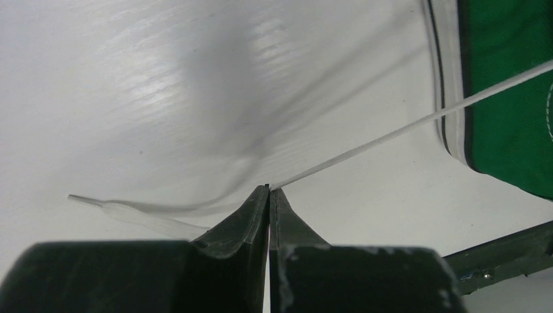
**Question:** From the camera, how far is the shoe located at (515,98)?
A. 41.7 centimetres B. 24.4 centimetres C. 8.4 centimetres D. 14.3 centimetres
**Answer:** D. 14.3 centimetres

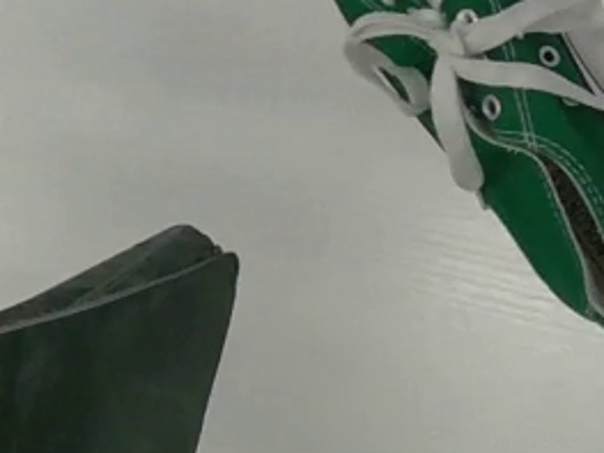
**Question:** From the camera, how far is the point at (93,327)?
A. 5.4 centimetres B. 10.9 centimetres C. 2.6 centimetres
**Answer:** B. 10.9 centimetres

